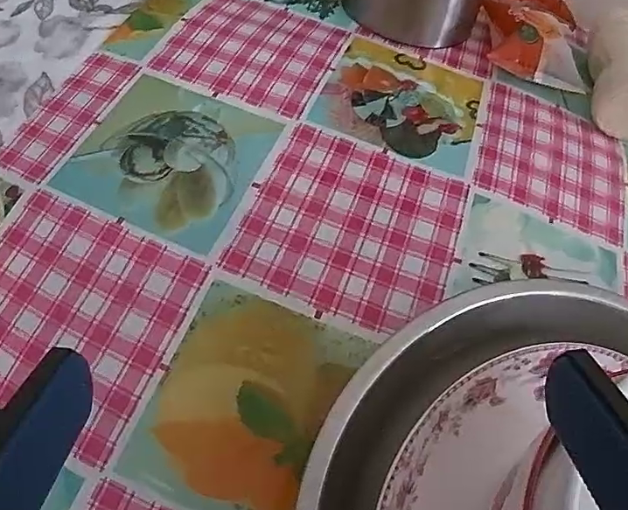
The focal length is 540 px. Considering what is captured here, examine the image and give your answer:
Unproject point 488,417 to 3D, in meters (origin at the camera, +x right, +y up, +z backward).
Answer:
(0.077, -0.074, -0.224)

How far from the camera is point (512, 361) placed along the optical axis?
0.723 ft

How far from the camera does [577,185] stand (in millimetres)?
362

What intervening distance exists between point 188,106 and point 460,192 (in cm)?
19.2

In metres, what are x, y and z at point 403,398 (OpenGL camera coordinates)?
(0.035, -0.057, -0.206)

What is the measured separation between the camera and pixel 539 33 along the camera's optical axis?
39.1 cm

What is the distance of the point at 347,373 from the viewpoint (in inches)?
10.61

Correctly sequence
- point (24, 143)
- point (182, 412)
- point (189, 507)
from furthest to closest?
point (24, 143), point (182, 412), point (189, 507)

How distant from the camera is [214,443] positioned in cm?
24.1

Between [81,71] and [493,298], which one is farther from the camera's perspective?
[81,71]

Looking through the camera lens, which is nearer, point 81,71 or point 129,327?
point 129,327

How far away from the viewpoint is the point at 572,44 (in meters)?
0.472

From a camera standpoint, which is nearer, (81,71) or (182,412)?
(182,412)

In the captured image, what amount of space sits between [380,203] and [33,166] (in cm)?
22.2

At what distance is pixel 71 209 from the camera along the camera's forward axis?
0.294m

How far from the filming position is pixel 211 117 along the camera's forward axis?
347 millimetres

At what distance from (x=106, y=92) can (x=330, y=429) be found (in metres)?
0.281

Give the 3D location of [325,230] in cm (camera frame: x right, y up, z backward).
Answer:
(0.7, 1.4, -31.4)

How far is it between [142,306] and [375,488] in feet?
0.501

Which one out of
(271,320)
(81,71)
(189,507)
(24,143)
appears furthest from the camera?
(81,71)

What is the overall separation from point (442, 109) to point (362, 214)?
0.403 feet

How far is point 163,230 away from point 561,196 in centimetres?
26.9

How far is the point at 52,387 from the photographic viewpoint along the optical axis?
9.4cm
